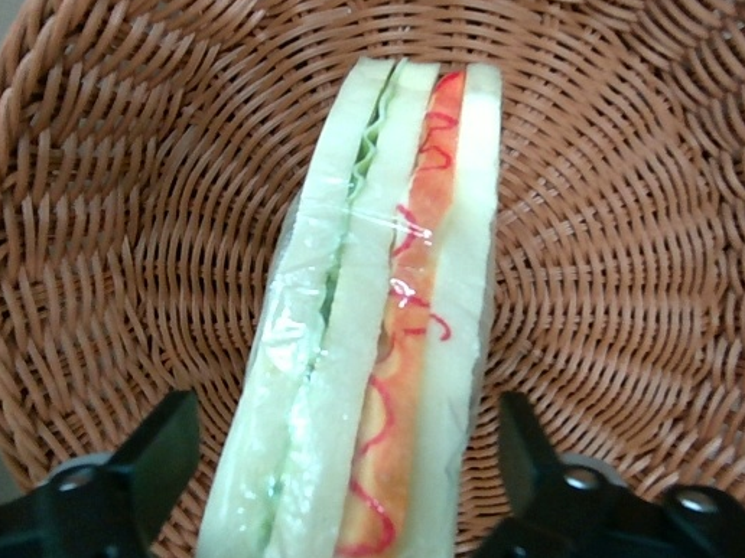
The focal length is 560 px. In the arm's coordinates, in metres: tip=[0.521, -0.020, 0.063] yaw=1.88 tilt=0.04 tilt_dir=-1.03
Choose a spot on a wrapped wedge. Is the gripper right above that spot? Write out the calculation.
Wrapped wedge: at (377, 351)
Going straight down, the gripper lands at: (352, 405)
Offset right in the image ≈ 0.010 m
Offset up in the image ≈ 0.030 m
Image right, in the arm's axes = (cos(yaw), sin(yaw)) = (cos(1.88), sin(1.88)) = (-0.304, 0.953)
Image up, in the arm's axes = (-sin(yaw), cos(yaw)) = (-0.953, -0.304)
Move = offset right × image right + offset up × image up = 0.010 × (-0.304, 0.953) + 0.030 × (-0.953, -0.304) = (-0.032, 0.000) m
New position = tip + move = (0.521, -0.020) + (-0.032, 0.000) = (0.489, -0.020) m
Length of the move = √((-0.032)² + 0.000²) = 0.032 m
Lined up (within 0.02 m)? 0.032 ≥ 0.02, so no
